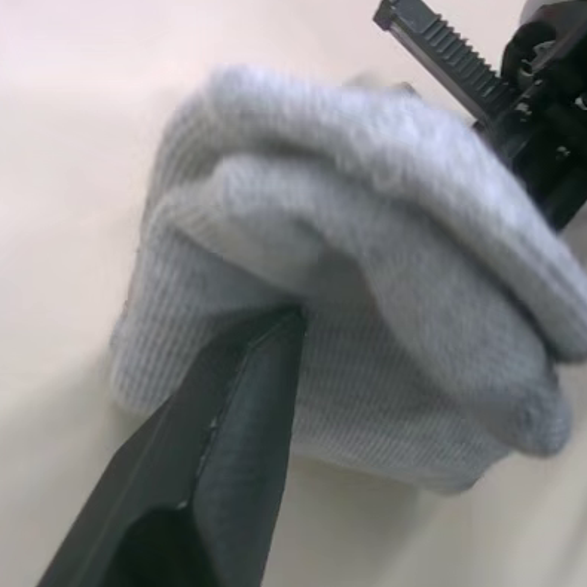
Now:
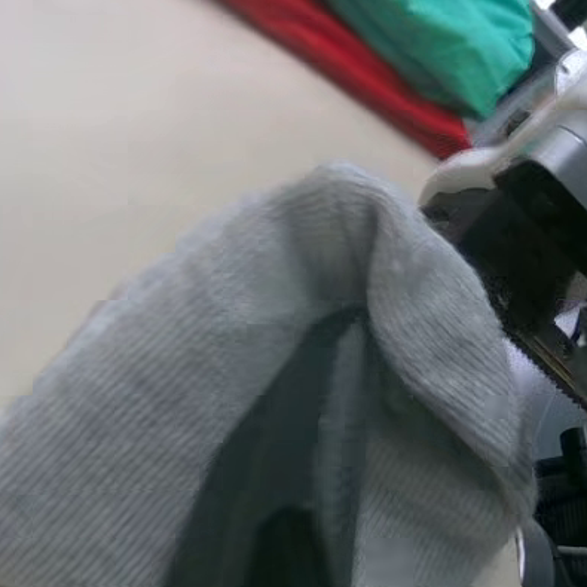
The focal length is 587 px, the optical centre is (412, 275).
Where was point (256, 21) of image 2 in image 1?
out of view
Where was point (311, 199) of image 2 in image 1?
moved
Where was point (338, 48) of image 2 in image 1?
out of view
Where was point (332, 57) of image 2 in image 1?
out of view
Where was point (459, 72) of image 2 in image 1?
out of view
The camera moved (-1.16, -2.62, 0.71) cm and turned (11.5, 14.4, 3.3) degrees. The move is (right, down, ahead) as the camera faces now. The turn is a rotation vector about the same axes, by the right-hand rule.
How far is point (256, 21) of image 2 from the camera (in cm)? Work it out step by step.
Match in image 1: out of view, so can't triangulate
Depth ≈ 26.7 cm
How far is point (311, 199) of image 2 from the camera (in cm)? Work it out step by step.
Match in image 1: it moved, so can't triangulate
Depth ≈ 9.6 cm
